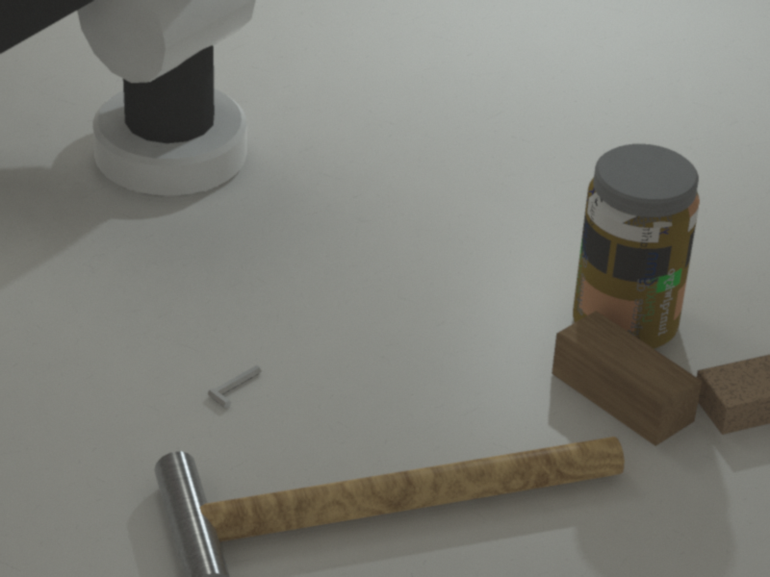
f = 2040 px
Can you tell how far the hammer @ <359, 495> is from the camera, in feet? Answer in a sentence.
I'd estimate 4 ft.
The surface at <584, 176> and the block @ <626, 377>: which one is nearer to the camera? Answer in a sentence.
The closer one is the block @ <626, 377>.
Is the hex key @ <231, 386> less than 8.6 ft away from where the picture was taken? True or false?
True.
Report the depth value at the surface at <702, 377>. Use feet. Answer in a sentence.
The depth is 5 ft.
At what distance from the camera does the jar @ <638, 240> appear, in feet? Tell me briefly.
About 4 ft from the camera.
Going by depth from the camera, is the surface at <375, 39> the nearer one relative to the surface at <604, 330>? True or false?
False.
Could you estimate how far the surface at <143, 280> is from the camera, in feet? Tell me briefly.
5 ft or so.
